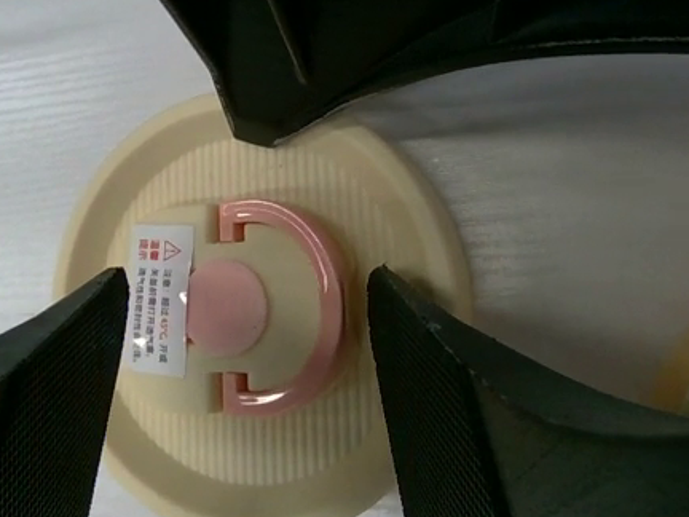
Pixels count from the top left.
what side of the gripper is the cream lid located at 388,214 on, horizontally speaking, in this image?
right

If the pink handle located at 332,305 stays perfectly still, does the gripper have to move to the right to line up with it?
yes

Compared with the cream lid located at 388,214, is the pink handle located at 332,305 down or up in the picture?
down

